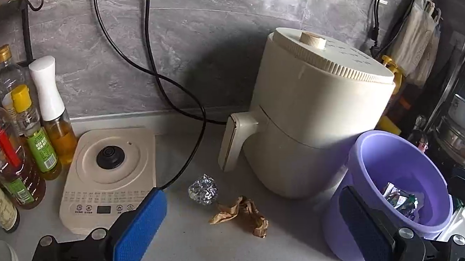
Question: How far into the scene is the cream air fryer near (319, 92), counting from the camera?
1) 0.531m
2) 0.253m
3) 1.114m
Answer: 2) 0.253m

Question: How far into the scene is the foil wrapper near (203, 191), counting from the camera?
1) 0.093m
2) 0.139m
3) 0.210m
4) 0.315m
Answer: 4) 0.315m

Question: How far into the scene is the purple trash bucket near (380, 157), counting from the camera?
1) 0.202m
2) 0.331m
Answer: 2) 0.331m

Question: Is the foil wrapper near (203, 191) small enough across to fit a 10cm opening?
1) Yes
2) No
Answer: 1) Yes

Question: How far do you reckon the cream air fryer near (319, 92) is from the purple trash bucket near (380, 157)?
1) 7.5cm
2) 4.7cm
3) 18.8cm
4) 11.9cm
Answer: 3) 18.8cm

